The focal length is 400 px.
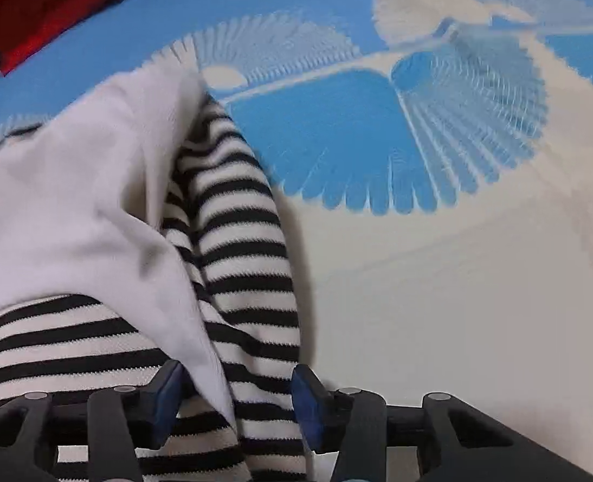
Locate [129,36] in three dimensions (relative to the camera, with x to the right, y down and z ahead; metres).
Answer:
(-0.218, -0.290, 0.477)

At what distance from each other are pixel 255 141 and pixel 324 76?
8.6cm

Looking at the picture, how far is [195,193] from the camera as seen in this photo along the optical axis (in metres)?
0.19

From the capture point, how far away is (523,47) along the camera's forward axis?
0.29 meters

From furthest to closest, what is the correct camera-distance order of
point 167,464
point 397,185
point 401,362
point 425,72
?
point 425,72
point 397,185
point 401,362
point 167,464

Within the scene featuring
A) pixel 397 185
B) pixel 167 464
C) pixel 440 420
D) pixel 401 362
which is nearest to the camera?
pixel 440 420

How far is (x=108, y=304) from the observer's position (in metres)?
0.16

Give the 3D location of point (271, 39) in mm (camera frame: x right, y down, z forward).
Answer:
(-19, -202, 370)

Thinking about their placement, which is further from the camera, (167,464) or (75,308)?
(75,308)

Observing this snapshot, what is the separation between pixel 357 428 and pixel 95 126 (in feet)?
0.63

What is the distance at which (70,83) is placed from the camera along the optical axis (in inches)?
17.80

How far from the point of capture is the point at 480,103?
262 mm

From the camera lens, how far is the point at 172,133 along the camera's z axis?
18.3cm

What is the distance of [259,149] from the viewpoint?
0.29 m

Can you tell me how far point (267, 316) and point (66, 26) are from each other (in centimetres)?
72.0

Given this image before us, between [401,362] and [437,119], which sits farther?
[437,119]

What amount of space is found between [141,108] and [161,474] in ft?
0.55

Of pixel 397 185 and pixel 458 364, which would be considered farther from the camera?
pixel 397 185

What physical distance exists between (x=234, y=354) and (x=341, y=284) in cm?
8.0

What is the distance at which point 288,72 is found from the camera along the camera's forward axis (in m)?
0.33

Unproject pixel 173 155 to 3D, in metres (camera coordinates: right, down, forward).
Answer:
(-0.058, -0.042, 0.185)

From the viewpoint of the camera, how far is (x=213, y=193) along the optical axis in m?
0.19

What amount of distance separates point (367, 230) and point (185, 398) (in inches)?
5.42
